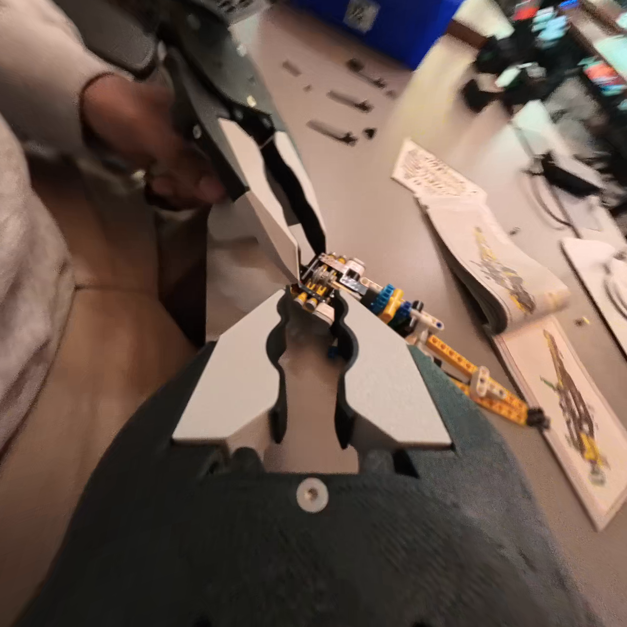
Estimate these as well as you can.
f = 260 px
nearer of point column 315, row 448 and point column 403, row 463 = Point column 403, row 463.
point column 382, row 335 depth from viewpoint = 9.7 centimetres.
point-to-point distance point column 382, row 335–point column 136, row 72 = 34.8 centimetres.
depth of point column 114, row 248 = 21.5 centimetres.
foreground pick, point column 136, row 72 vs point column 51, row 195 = Point column 51, row 195.
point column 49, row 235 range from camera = 17.3 centimetres.
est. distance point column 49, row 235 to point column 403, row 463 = 24.0 centimetres.
